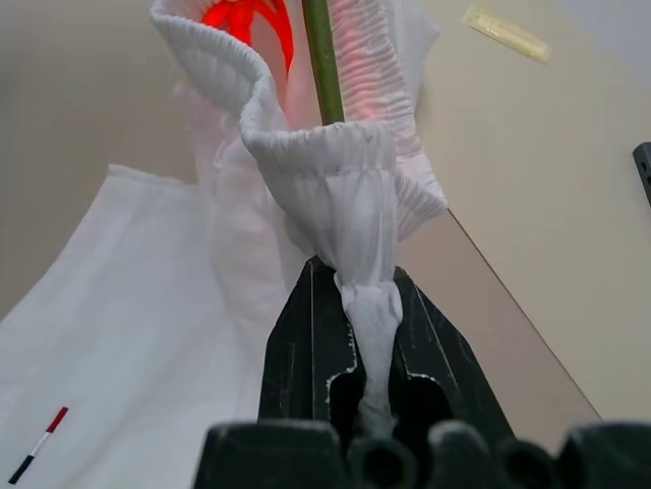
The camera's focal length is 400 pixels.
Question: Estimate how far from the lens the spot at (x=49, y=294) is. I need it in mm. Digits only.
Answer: 236

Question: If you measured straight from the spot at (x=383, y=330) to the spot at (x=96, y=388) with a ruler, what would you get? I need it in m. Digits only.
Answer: 0.212

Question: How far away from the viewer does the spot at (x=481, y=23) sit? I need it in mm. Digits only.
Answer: 538

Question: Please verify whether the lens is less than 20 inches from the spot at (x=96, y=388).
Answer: Yes

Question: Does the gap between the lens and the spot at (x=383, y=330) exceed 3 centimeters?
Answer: Yes

